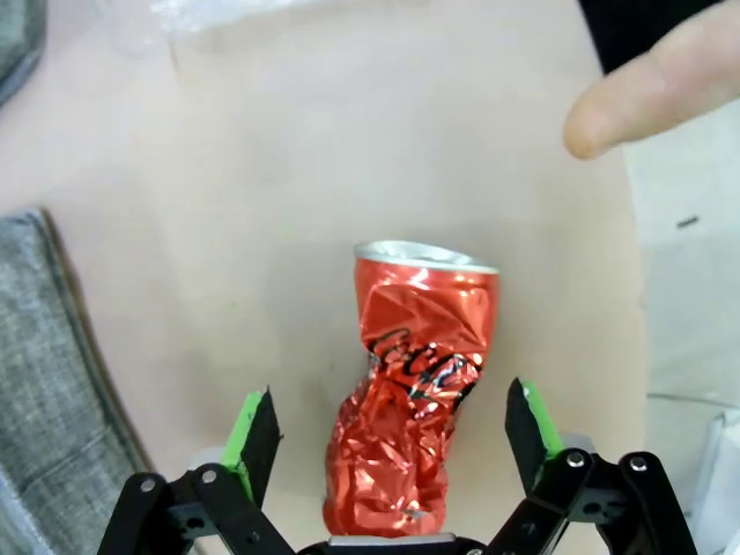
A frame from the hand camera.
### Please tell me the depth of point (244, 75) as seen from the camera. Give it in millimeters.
162 millimeters

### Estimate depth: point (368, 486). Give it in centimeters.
14.3 centimeters

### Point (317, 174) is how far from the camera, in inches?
6.6 inches

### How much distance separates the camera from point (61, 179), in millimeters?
180 millimeters

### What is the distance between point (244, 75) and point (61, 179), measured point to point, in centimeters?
11.7 centimeters

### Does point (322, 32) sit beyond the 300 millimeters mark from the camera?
no

